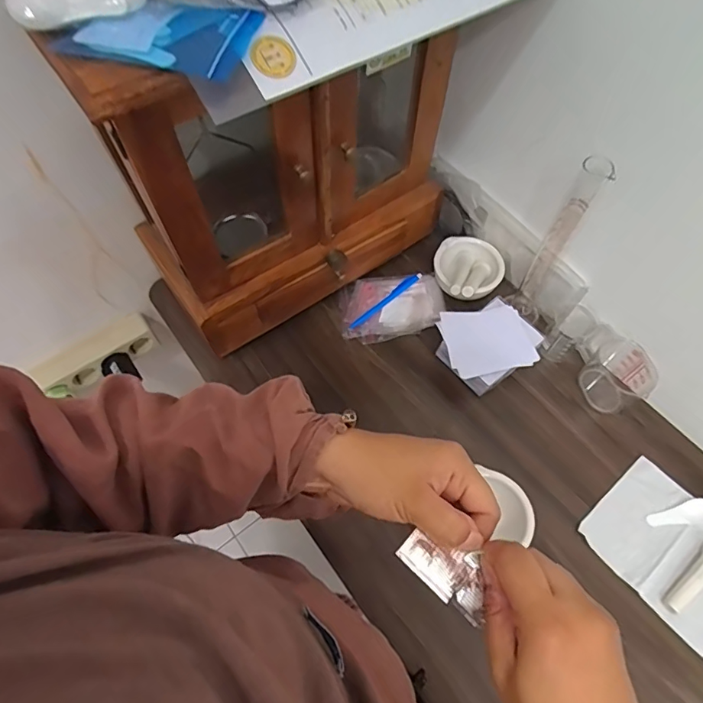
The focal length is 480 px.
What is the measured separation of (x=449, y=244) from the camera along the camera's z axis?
712 mm

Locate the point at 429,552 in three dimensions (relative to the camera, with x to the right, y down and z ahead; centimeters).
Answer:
(4.5, 11.6, 27.9)

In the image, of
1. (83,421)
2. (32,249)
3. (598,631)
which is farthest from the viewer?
(32,249)

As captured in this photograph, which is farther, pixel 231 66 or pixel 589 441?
pixel 589 441

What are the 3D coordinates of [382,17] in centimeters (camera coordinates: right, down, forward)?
(2.4, -25.6, 36.9)

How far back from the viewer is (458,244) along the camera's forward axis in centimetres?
71.4

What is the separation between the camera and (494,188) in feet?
2.07

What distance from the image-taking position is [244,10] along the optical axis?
1.119 feet

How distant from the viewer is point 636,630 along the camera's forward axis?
52.4 centimetres

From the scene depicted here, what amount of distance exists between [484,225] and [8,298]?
2.075 ft

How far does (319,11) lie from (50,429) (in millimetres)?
341

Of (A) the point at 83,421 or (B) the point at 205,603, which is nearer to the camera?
(B) the point at 205,603

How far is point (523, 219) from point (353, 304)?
0.25m

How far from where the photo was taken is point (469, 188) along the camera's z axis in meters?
0.65

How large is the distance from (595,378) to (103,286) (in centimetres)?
69.8

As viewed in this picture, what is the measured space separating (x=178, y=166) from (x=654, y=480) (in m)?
0.63

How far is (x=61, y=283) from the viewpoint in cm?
62.0

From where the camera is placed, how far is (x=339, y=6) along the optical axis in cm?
36.4

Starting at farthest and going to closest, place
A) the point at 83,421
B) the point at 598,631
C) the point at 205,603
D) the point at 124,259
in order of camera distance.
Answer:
1. the point at 124,259
2. the point at 83,421
3. the point at 598,631
4. the point at 205,603

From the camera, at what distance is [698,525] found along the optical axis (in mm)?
556

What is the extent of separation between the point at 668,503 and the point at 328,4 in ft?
2.06

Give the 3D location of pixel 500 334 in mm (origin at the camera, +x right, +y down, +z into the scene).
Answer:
(196, -23, 631)

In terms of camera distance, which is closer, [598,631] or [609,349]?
[598,631]
